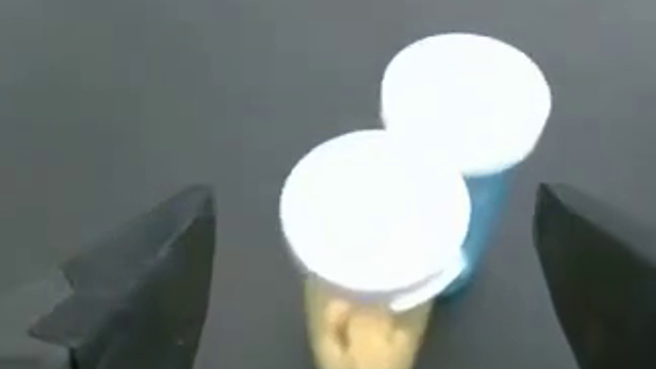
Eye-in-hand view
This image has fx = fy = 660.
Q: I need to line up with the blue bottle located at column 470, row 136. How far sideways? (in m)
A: 0.015m right
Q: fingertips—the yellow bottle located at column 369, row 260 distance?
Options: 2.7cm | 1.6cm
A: 1.6cm
